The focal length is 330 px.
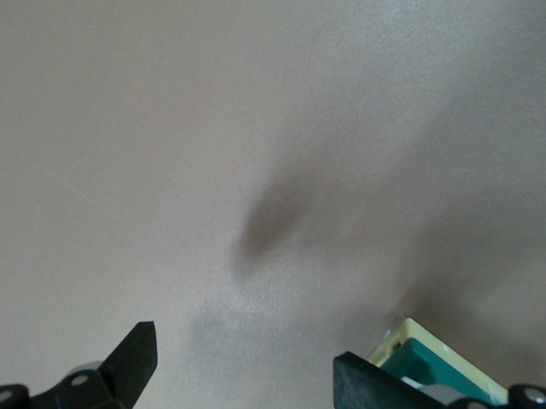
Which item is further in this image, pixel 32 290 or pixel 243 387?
pixel 32 290

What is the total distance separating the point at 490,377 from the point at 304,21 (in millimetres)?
183

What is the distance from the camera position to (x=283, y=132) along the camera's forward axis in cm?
15.8

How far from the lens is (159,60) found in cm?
17.1

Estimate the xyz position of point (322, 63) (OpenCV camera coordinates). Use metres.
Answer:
(0.021, -0.063, 0.146)

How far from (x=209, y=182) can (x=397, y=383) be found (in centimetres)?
12.4

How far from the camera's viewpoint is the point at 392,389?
97 millimetres

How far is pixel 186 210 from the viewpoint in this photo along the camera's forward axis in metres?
0.184

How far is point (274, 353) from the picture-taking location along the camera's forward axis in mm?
186

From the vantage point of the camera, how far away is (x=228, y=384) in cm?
20.1

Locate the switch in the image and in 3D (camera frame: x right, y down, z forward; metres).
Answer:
(426, 359), at (0.063, 0.064, 0.136)

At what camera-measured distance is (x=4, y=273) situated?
247mm

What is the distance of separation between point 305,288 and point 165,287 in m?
0.088

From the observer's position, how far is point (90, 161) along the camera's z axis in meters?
0.199

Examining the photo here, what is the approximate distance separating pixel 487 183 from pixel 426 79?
50mm

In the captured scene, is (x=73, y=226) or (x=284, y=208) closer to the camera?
(x=284, y=208)

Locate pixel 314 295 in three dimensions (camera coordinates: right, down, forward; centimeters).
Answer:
(2.0, 4.6, 17.1)

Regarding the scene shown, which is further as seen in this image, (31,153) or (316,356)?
(31,153)
